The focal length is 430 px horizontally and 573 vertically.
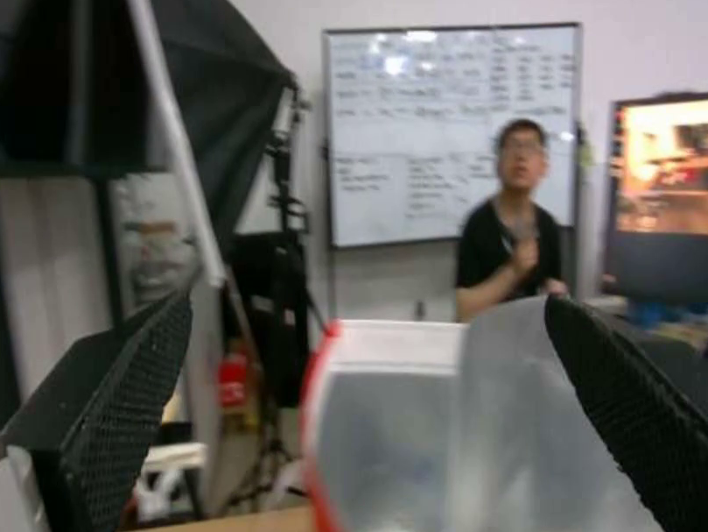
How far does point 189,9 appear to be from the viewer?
106.2 cm

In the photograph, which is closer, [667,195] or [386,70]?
[667,195]

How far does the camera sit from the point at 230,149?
1132 mm

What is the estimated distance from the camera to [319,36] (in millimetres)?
2476

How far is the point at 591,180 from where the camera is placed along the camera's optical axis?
8.734ft

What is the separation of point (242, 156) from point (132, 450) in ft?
3.724

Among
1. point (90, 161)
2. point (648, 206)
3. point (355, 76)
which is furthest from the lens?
point (355, 76)

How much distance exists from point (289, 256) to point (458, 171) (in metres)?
1.181

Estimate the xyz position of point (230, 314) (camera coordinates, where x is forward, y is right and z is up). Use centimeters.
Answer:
(264.3, -78.0, -23.0)

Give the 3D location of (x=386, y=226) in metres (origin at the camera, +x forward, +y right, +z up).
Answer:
(2.519, 0.184, 0.169)

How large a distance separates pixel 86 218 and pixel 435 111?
1909 mm

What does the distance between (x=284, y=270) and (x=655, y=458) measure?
185.6 centimetres

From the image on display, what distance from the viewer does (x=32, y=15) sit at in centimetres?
71.9

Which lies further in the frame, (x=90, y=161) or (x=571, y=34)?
(x=571, y=34)

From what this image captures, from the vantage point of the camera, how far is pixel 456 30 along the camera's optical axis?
2.445 meters

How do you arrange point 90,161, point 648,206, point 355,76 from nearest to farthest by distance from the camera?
1. point 90,161
2. point 648,206
3. point 355,76

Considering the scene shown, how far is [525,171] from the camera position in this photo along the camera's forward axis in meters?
1.663

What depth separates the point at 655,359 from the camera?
0.086 meters

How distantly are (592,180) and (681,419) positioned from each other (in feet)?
9.724

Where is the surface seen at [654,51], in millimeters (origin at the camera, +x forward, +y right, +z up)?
(2639, 1774, 952)

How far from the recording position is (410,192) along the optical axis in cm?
251.5

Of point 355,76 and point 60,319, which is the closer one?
point 60,319

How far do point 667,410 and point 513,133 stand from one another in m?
1.737
